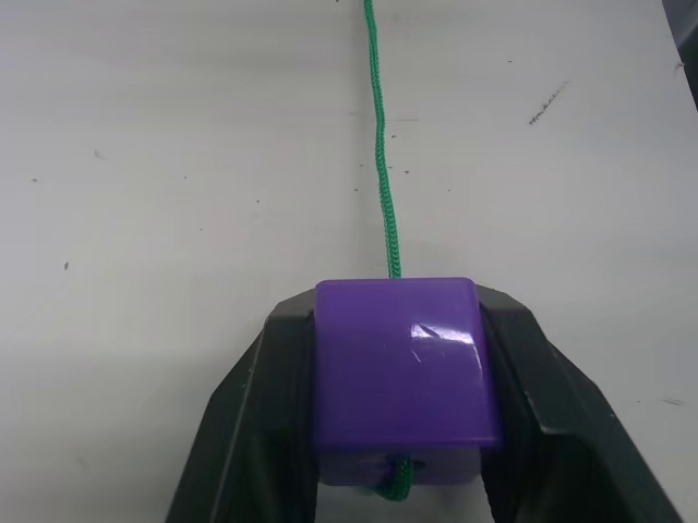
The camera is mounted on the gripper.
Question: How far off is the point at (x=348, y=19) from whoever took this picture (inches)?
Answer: Close to 5.7 in.

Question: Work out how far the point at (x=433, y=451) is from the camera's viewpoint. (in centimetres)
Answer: Estimated at 6.7 cm.

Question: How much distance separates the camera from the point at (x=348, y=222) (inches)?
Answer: Roughly 4.5 in.

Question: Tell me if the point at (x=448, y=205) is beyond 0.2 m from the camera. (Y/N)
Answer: N.

